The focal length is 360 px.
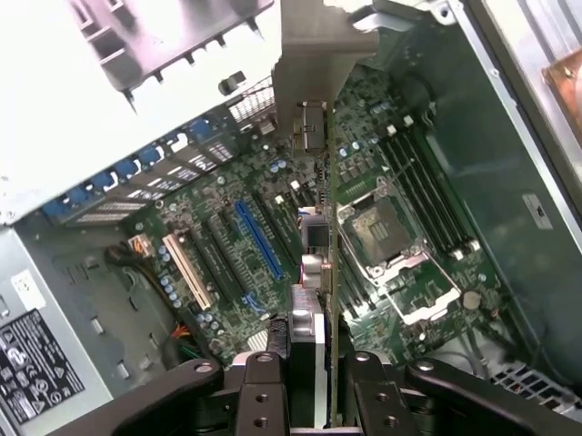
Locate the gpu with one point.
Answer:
(315, 232)

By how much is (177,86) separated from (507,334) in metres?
0.460

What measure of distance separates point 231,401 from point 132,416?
1.02 inches

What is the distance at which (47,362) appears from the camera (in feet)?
0.774

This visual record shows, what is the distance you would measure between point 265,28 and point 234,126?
0.146m

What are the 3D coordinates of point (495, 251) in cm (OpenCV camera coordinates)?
(21.1, 3.0, 36.6)

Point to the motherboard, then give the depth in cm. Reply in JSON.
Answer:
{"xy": [227, 272], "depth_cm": 37.7}

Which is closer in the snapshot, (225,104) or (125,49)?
(225,104)

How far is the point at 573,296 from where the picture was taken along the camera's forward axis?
0.912 ft

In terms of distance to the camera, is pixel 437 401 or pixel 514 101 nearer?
pixel 437 401

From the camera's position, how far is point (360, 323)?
382 millimetres

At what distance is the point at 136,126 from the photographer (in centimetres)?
22.9

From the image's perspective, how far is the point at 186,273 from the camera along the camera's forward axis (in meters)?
0.366

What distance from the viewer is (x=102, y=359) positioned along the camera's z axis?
0.814ft

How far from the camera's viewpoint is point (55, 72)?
15.32 inches

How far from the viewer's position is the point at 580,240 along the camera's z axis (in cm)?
23.7

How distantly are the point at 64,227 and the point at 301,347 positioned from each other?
25.2 cm

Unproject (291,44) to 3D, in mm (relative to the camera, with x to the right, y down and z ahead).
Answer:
(0, -46, 93)

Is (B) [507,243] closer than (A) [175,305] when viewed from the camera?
Yes
